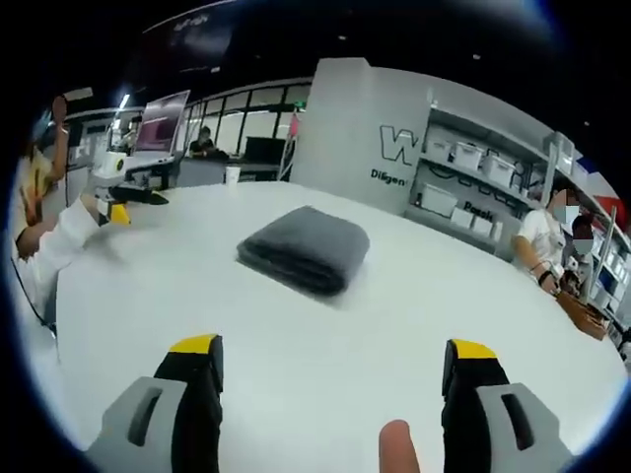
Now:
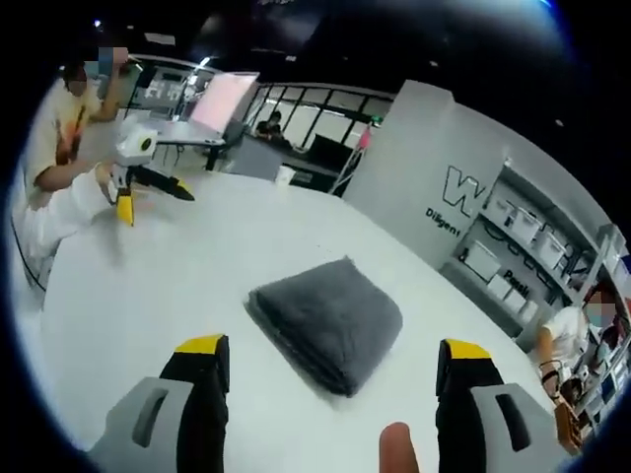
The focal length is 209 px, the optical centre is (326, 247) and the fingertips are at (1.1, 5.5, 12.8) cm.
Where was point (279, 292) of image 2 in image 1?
[261, 234]
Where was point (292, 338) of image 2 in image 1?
[282, 262]
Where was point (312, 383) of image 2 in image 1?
[306, 292]
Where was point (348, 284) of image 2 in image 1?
[314, 219]
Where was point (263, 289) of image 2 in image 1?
[248, 238]
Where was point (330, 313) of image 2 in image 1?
[306, 236]
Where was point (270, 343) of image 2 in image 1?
[265, 277]
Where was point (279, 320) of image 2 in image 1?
[267, 252]
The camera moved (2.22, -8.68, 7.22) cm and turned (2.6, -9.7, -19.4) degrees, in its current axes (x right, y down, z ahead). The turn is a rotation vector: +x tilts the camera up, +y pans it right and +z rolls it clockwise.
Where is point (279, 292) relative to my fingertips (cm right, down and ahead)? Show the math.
Same point in image 1: (261, 234)
Lens distortion: small
Without the rotation = (261, 234) rotated by (-2.6, 9.7, 19.4) degrees = (304, 229)
Shift in y = 229 - 292 = -63 px
Pixels from centre = 229 - 247 = -18 px
Depth = (focal length * move down - pixels from centre * move ahead) / shift = (209 * (-8.68) - (-18) * 7.22) / (-63) = (-1814.12 - (-129.96)) / (-63) = -1684.16 / (-63) = 26.7 cm
Right of the camera ~ -6.2 cm
Down from the camera ~ 6.0 cm
From the fingertips = (right, down, depth) - fingertips = (-6.2, 6.0, 26.7) - (1.1, 5.5, 12.8) = (-7.3, 0.5, 13.9) cm
Is that point where the fingertips would close? no
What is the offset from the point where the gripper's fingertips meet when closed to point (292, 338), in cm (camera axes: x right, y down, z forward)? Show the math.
Same point in image 1: (282, 262)
Lens distortion: too large to triangulate
Depth ~ 22.8 cm
Right of the camera ~ -4.0 cm
Down from the camera ~ 10.8 cm
From the fingertips = (right, down, depth) - fingertips = (-4.0, 10.8, 22.8) - (1.1, 5.5, 12.8) = (-5.1, 5.3, 10.0) cm
Is that point where the fingertips would close? no
